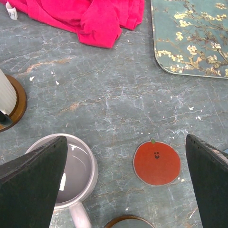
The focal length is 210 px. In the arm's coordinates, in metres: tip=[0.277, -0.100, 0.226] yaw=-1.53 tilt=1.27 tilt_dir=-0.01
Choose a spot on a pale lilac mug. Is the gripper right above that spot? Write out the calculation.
Pale lilac mug: pixel (75, 171)
Going straight down, the gripper lands at: (105, 172)
Gap right in the picture ≈ -0.049 m
Gap up in the picture ≈ 0.001 m
Picture right, in the arm's axes = (cos(yaw), sin(yaw)) = (cos(-1.53), sin(-1.53)) = (0.041, -0.999)
Picture up, in the arm's axes = (-sin(yaw), cos(yaw)) = (0.999, 0.041)
Move = gap right * picture right + gap up * picture up = -0.049 * (0.041, -0.999) + 0.001 * (0.999, 0.041) = (-0.001, 0.049) m
Target = tip + move = (0.277, -0.100) + (-0.001, 0.049) = (0.276, -0.051) m
Length of the move = sqrt((-0.001)^2 + 0.049^2) = 0.049 m
Lined up (within 0.02 m)? 0.049 >= 0.02, so no
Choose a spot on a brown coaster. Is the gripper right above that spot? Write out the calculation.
Brown coaster: pixel (16, 107)
Going straight down, the gripper lands at: (105, 172)
Gap right in the picture ≈ -0.155 m
Gap up in the picture ≈ 0.103 m
Picture right, in the arm's axes = (cos(yaw), sin(yaw)) = (cos(-1.53), sin(-1.53)) = (0.041, -0.999)
Picture up, in the arm's axes = (-sin(yaw), cos(yaw)) = (0.999, 0.041)
Move = gap right * picture right + gap up * picture up = -0.155 * (0.041, -0.999) + 0.103 * (0.999, 0.041) = (0.097, 0.159) m
Target = tip + move = (0.277, -0.100) + (0.097, 0.159) = (0.374, 0.059) m
Length of the move = sqrt(0.097^2 + 0.159^2) = 0.186 m
Lined up (within 0.02 m)? 0.186 >= 0.02, so no
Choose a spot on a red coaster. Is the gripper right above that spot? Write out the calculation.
Red coaster: pixel (157, 163)
Going straight down, the gripper lands at: (105, 172)
Gap right in the picture ≈ 0.092 m
Gap up in the picture ≈ 0.017 m
Picture right, in the arm's axes = (cos(yaw), sin(yaw)) = (cos(-1.53), sin(-1.53)) = (0.041, -0.999)
Picture up, in the arm's axes = (-sin(yaw), cos(yaw)) = (0.999, 0.041)
Move = gap right * picture right + gap up * picture up = 0.092 * (0.041, -0.999) + 0.017 * (0.999, 0.041) = (0.021, -0.091) m
Target = tip + move = (0.277, -0.100) + (0.021, -0.091) = (0.298, -0.191) m
Length of the move = sqrt(0.021^2 + (-0.091)^2) = 0.093 m
Lined up (within 0.02 m)? 0.093 >= 0.02, so no
